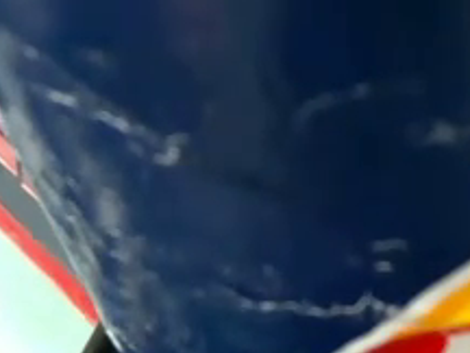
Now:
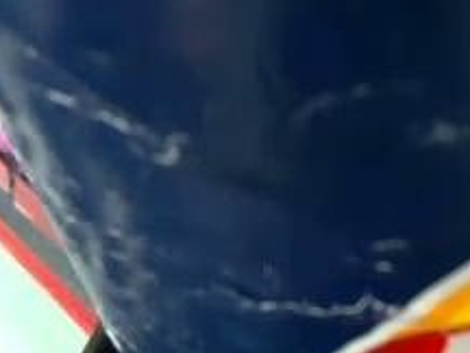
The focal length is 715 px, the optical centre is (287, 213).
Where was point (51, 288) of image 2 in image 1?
[56, 277]
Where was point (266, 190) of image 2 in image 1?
on the gripper
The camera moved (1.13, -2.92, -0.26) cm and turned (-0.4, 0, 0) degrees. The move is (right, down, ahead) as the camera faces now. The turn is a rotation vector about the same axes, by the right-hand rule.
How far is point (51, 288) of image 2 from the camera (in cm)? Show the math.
In image 1: (56, 277)
Lens distortion: small
Corrected for the turn = (56, 277) rotated by (0.4, 0, 0) degrees = (56, 272)
Shift in y = 272 - 288 = -16 px
Pixels from centre = 272 - 213 = 59 px
Depth = (focal length * move down - pixels from centre * move ahead) / shift = (715 * (-2.92) - 59 * (-0.26)) / (-16) = (-2087.8 - (-15.34)) / (-16) = -2072.46 / (-16) = 129.5 cm
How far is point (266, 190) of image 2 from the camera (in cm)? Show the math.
In image 1: it moves with the camera, so can't triangulate
Estimated depth ≈ 4.4 cm
